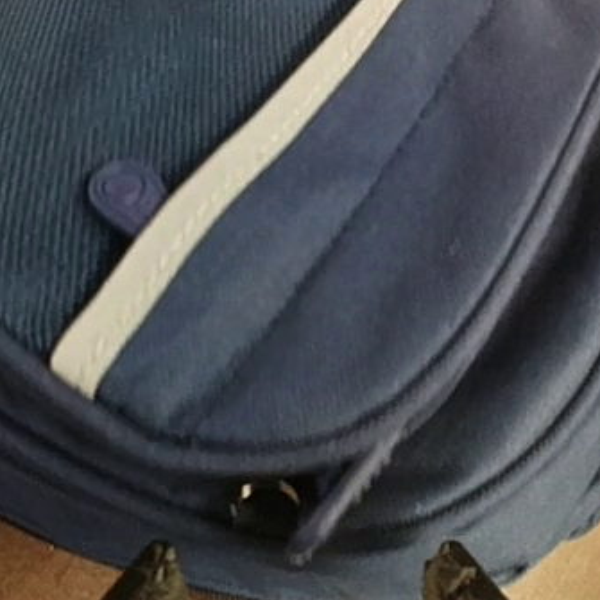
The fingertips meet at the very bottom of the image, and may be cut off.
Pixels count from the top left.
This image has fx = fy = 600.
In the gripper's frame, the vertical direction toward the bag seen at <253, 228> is up.
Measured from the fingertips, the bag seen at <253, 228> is 60 millimeters away.
